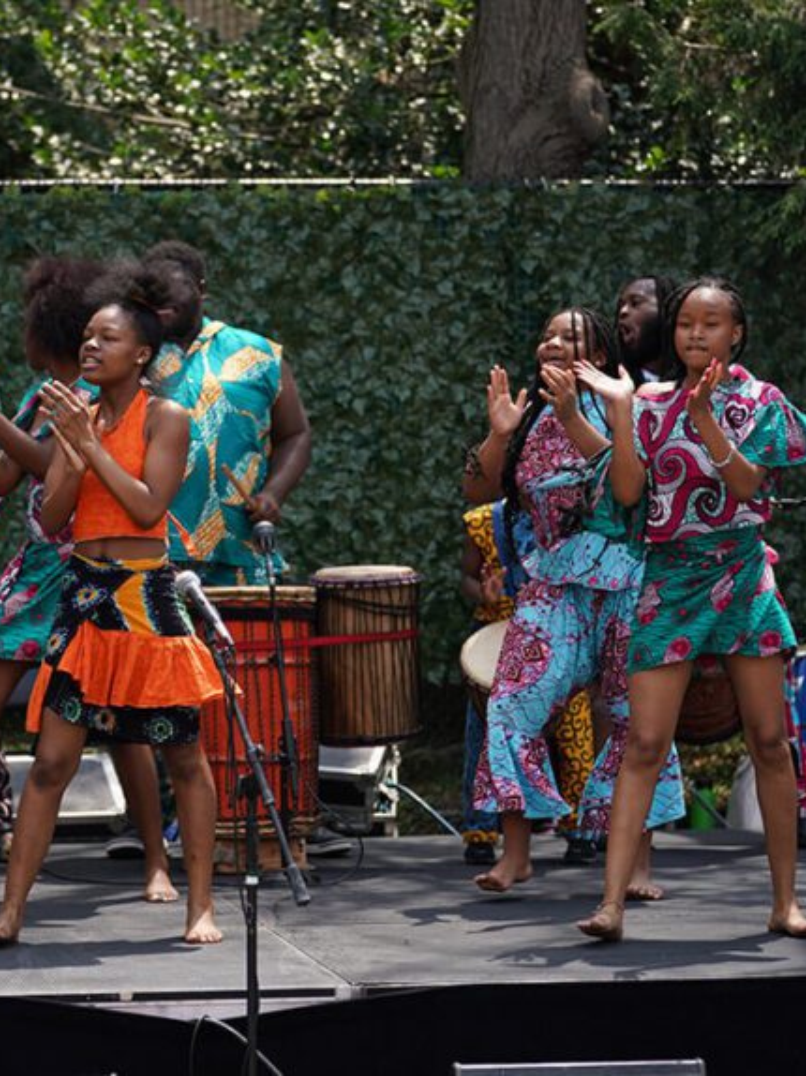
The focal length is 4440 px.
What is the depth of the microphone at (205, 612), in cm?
1082.4
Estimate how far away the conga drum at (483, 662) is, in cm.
1536.1
